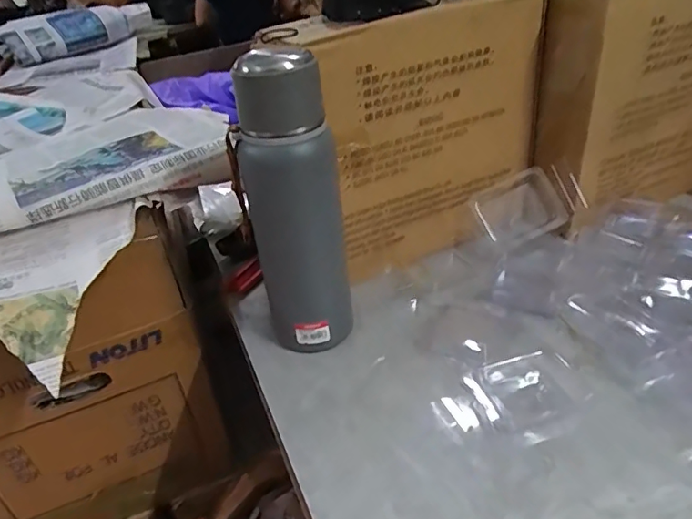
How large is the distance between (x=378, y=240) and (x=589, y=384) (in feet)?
0.844

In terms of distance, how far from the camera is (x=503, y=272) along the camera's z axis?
0.592 metres

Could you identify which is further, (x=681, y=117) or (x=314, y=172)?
(x=681, y=117)

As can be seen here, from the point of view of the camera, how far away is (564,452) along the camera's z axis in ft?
1.318

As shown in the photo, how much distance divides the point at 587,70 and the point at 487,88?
9.7cm

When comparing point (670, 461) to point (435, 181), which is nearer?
point (670, 461)

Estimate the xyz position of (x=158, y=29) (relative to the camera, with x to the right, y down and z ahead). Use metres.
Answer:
(-0.925, -1.136, 2.516)

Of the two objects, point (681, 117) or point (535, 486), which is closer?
point (535, 486)

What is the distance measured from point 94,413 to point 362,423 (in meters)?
0.372

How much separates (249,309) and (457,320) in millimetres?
229

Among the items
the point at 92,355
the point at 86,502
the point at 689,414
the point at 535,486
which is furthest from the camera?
the point at 86,502

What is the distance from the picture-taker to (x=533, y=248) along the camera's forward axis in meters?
0.620

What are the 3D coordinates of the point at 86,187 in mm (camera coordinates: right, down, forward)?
(-245, -68, 477)

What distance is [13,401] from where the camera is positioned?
1.888 ft

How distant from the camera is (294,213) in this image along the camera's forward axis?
456 mm

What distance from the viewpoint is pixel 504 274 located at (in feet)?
1.949

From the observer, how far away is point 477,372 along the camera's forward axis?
46.9 cm

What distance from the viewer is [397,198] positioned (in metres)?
0.581

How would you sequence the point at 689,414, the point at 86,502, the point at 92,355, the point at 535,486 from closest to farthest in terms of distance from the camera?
the point at 535,486 → the point at 689,414 → the point at 92,355 → the point at 86,502

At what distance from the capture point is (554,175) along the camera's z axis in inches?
24.04

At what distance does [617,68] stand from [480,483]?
16.85 inches

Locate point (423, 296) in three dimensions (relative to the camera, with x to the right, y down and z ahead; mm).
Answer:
(85, 40, 573)

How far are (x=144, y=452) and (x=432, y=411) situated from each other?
446 millimetres
